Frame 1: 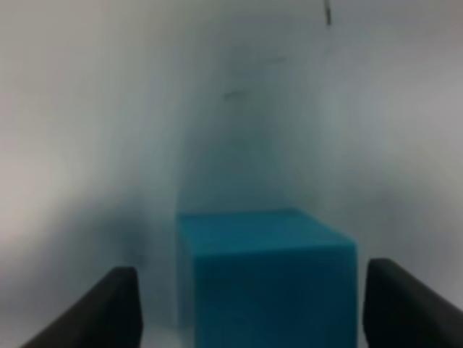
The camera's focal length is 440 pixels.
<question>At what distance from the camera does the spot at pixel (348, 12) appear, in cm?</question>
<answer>Approximately 13.8 cm</answer>
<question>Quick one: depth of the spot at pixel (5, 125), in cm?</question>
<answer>Approximately 11.8 cm</answer>
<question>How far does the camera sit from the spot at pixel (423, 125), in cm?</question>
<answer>Approximately 14.5 cm</answer>
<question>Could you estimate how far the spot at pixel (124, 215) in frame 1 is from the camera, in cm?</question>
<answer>Approximately 13.0 cm</answer>
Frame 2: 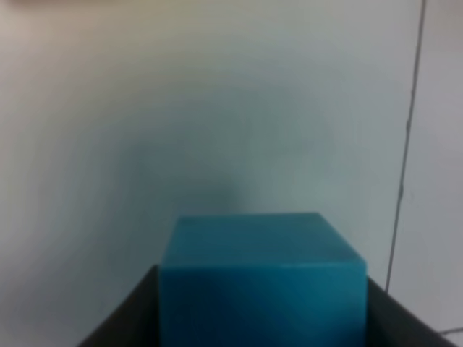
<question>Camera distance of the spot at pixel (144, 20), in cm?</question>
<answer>Approximately 18.3 cm</answer>
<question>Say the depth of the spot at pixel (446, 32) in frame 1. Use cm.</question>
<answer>Approximately 14.4 cm</answer>
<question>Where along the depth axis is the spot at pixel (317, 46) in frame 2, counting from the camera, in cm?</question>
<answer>Approximately 21.8 cm</answer>
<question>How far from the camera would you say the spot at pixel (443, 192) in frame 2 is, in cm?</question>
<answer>Approximately 27.5 cm</answer>
